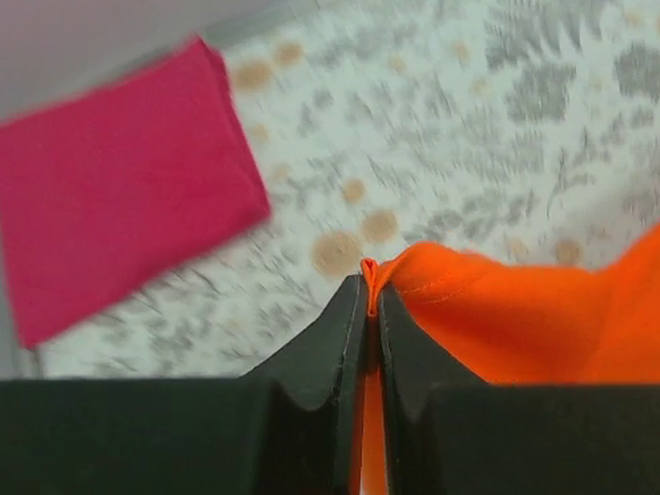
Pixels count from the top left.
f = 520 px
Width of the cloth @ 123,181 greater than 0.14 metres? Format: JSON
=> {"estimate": true}
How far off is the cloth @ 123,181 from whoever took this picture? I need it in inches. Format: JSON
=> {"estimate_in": 17.2}
